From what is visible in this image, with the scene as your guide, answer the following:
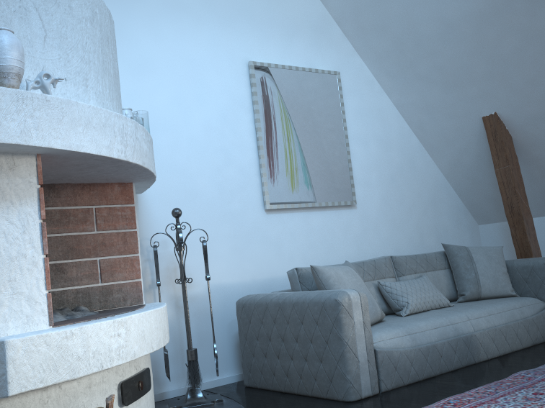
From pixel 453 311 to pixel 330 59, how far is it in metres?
2.46

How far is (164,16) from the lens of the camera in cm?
467

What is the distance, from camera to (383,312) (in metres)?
4.23

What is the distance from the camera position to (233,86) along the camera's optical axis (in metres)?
4.95

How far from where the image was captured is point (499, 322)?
4.47 m

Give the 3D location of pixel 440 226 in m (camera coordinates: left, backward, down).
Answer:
(-1.62, -6.18, 0.22)

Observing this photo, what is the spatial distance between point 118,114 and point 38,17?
1.78ft

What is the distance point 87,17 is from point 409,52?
3174 mm

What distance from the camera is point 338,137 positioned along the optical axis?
550cm

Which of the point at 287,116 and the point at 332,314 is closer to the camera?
the point at 332,314

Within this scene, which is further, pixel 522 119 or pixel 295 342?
pixel 522 119

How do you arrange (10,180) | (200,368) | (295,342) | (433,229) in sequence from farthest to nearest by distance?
(433,229) > (200,368) > (295,342) > (10,180)

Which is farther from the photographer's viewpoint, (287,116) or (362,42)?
(362,42)

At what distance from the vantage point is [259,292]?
15.8ft

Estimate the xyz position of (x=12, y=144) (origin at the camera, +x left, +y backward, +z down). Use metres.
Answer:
(0.99, -2.44, -0.23)

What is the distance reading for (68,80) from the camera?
294 centimetres

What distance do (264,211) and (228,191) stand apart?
13.7 inches

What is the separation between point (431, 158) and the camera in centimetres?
625

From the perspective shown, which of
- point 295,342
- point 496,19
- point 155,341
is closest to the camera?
point 155,341

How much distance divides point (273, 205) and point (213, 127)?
2.52 ft

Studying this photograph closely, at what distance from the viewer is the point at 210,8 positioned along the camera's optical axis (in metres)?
4.92

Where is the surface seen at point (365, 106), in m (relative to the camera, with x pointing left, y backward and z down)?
(-0.84, -5.80, -0.89)

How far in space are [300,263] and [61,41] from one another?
108 inches
